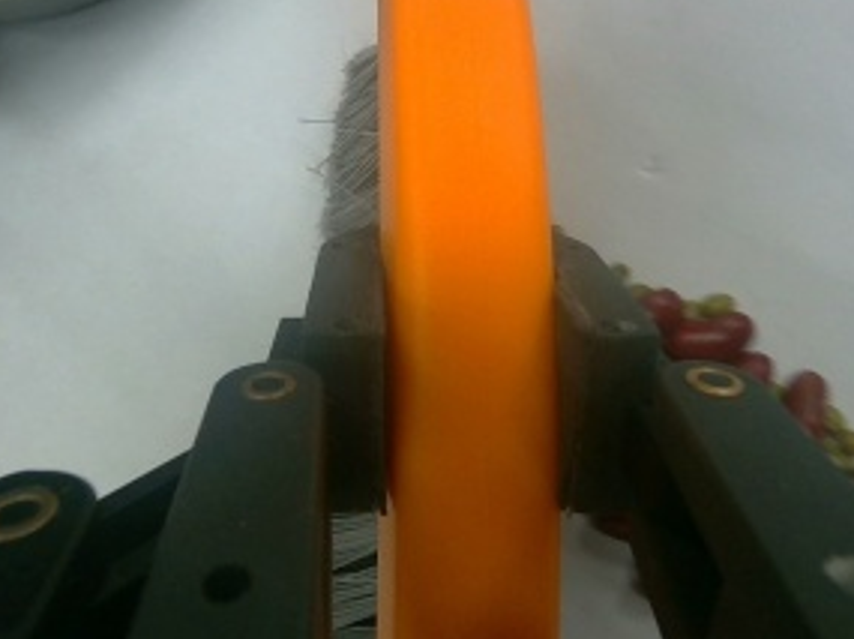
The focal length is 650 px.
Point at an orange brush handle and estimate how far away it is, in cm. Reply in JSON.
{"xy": [468, 556], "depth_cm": 7.9}
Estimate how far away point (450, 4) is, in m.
0.085
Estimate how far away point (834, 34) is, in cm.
13.0
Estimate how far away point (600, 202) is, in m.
0.136
